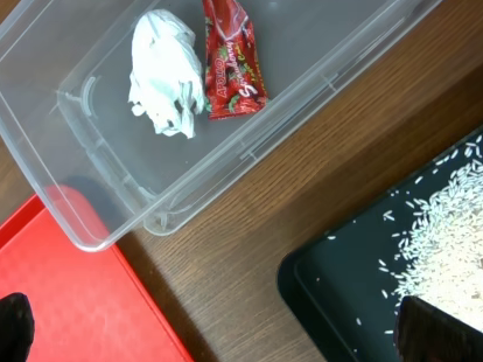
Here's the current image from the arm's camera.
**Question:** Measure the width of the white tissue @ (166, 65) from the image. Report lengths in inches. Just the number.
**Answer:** 2.3

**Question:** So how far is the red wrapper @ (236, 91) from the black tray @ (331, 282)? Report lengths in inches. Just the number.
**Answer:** 6.8

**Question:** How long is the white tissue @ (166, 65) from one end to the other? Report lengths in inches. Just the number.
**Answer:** 3.9

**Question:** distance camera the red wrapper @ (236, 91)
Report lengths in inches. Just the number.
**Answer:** 12.2

